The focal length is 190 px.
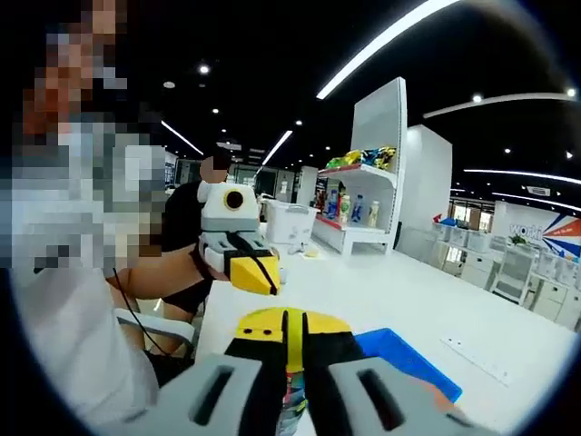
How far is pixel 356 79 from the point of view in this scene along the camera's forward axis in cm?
220.2

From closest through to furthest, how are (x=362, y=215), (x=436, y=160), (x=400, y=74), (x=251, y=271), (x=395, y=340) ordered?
(x=251, y=271) < (x=395, y=340) < (x=362, y=215) < (x=400, y=74) < (x=436, y=160)

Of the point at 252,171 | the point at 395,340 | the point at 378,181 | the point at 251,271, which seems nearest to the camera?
the point at 251,271

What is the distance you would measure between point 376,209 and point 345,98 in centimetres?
257.8

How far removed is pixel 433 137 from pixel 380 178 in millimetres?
2432

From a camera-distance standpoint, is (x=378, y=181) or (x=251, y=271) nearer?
(x=251, y=271)

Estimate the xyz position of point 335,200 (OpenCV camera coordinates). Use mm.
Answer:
(243, -126, 1304)

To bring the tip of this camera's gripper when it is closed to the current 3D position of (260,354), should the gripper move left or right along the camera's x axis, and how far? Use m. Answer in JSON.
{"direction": "left", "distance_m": 0.027}

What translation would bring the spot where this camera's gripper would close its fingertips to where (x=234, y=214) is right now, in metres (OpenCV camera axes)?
(-0.097, -0.060, 0.114)

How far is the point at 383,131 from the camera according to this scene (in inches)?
48.87

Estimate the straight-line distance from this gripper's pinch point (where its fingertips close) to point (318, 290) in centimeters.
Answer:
52.9

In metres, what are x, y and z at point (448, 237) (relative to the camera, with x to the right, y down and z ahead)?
(1.975, 0.253, 2.000)

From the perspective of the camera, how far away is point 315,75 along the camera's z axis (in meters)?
2.29

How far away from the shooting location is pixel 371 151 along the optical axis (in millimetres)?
1113

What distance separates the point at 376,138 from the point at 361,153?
37.3cm

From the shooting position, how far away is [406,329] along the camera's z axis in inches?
15.72

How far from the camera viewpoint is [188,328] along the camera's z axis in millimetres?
387

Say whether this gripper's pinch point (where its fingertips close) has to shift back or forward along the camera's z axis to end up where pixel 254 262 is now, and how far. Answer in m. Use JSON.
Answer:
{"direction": "forward", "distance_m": 0.044}

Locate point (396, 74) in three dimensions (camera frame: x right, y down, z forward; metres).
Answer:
(1.301, -1.960, 1.798)

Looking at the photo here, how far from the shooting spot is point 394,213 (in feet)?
3.68

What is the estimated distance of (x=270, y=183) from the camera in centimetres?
573.3

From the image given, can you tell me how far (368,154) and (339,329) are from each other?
3.924ft

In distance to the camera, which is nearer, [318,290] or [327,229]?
[318,290]

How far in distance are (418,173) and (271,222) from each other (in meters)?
2.42

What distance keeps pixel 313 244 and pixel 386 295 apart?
2.172 feet

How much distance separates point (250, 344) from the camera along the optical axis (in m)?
0.07

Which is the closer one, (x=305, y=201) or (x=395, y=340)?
(x=395, y=340)
